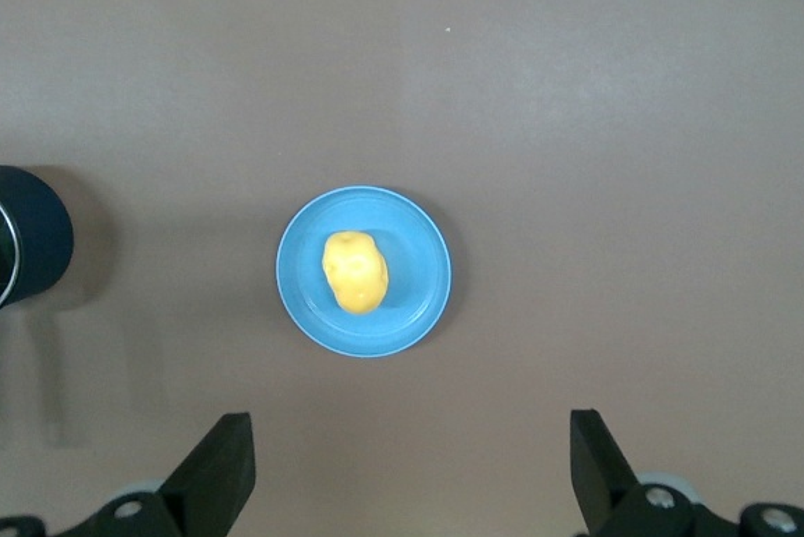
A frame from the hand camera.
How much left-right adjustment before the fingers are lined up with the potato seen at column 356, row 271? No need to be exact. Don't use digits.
eight centimetres to the left
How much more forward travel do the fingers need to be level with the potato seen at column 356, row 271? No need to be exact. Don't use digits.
forty centimetres
